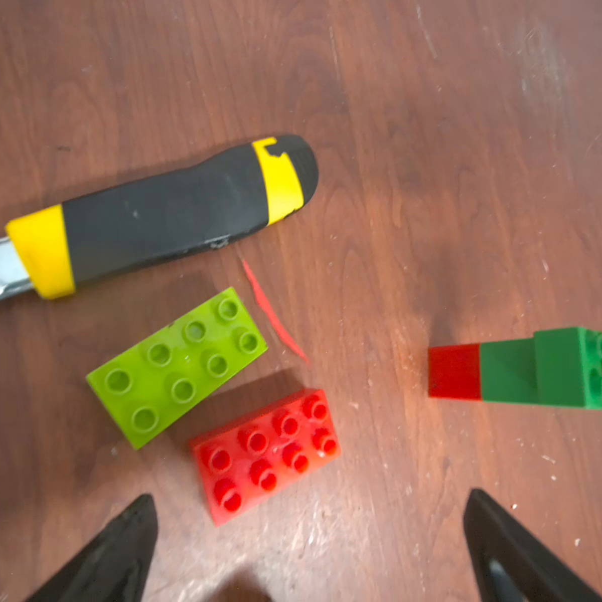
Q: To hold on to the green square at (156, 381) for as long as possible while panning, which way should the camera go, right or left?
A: Left
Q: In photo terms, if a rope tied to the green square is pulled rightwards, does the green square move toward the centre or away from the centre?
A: Toward the centre
